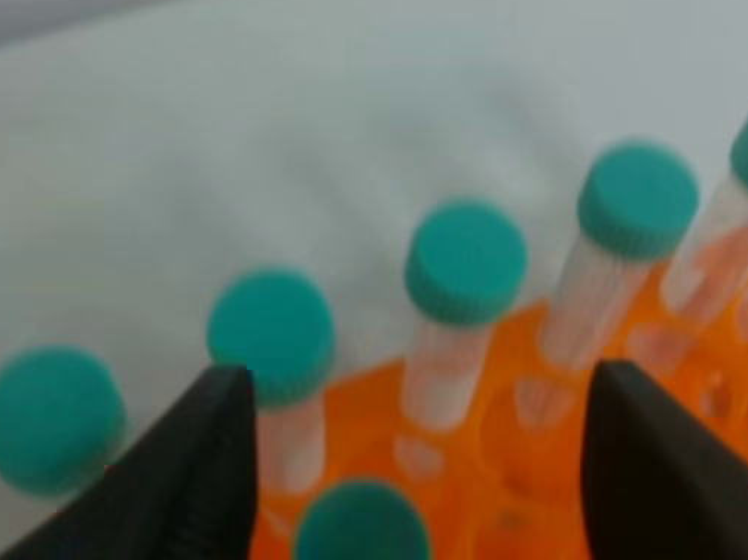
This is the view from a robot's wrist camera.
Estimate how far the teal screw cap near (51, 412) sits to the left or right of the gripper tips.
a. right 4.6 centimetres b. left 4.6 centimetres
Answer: b
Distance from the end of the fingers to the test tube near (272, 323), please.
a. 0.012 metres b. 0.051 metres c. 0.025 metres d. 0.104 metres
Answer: c
